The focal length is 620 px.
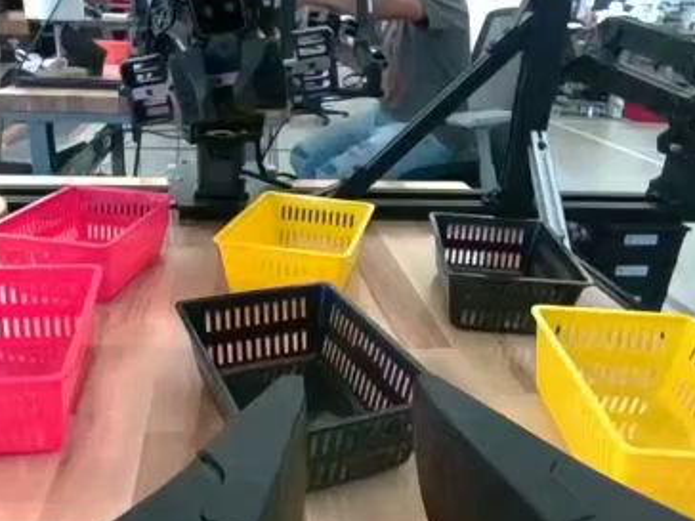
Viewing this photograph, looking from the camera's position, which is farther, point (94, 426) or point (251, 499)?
point (94, 426)

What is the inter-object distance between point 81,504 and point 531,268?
475 mm

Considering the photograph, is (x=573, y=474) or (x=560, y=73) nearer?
(x=573, y=474)

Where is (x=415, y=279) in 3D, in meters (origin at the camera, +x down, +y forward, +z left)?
(0.020, 0.620, -0.066)

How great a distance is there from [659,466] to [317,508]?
0.169 meters

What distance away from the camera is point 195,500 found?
2.38 inches

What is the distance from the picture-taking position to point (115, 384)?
411mm

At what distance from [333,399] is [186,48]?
352 mm

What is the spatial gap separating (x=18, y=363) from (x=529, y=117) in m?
0.612

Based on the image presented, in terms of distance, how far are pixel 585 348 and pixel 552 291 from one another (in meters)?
0.094

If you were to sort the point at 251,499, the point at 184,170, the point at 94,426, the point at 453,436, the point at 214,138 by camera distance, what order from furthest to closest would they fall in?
the point at 184,170 → the point at 214,138 → the point at 94,426 → the point at 453,436 → the point at 251,499

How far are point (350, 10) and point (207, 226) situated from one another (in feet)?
0.975

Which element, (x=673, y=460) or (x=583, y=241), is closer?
(x=673, y=460)

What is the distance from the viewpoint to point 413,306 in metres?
0.562

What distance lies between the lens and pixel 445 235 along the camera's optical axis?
65.0 cm

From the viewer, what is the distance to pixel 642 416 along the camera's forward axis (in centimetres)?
42.4

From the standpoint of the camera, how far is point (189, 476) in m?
0.067

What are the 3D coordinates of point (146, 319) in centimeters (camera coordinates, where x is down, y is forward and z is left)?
(4.9, 50.1, 16.7)

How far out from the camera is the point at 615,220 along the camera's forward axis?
817 mm

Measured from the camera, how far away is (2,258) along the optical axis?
51.6cm

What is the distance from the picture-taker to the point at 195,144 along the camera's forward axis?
718 mm

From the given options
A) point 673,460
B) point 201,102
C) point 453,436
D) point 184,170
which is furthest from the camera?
point 184,170

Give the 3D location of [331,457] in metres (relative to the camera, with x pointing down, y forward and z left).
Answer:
(0.105, 0.322, 0.009)
